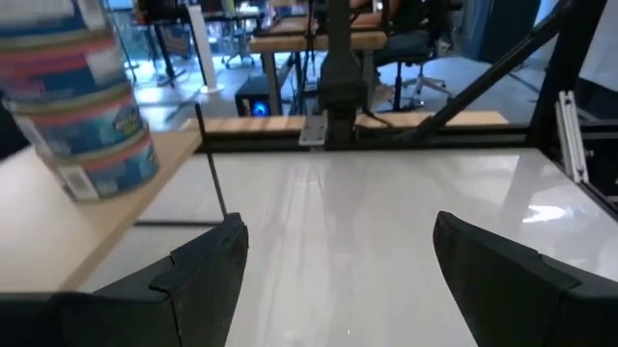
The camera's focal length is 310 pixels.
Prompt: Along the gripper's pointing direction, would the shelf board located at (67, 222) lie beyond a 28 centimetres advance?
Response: no

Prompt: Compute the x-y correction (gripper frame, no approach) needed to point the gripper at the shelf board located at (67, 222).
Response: left: 0.203 metres, then down: 0.061 metres

